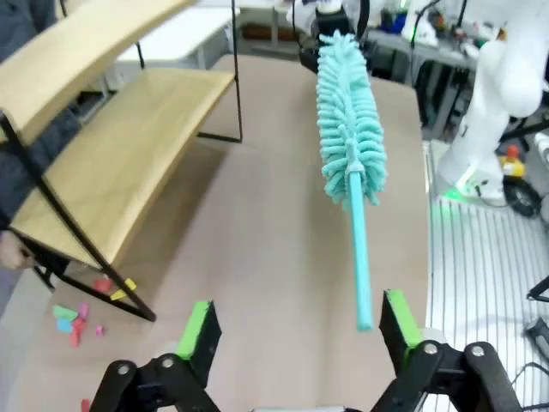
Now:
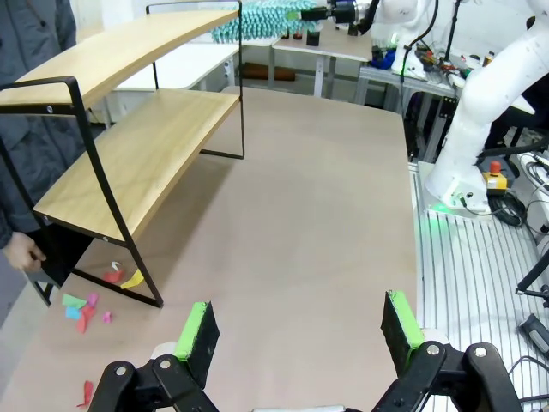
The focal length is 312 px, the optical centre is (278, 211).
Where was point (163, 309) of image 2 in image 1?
[156, 323]
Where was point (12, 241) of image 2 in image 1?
[2, 240]
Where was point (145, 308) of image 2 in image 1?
[138, 322]
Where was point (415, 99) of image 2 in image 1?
[425, 65]
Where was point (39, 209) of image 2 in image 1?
[16, 225]
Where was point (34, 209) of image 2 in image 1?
[12, 225]
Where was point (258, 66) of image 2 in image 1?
[261, 27]
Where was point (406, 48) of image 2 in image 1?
[417, 14]
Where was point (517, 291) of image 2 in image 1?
[529, 296]
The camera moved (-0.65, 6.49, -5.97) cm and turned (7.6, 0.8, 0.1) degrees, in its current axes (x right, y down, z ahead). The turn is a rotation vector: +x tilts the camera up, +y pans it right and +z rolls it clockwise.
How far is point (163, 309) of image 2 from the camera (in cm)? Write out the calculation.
Same point in image 1: (156, 323)
Lens distortion: too large to triangulate
Depth ≈ 44.5 cm
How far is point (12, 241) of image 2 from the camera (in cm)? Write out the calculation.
Same point in image 1: (2, 240)
Lens distortion: too large to triangulate
Depth ≈ 51.7 cm
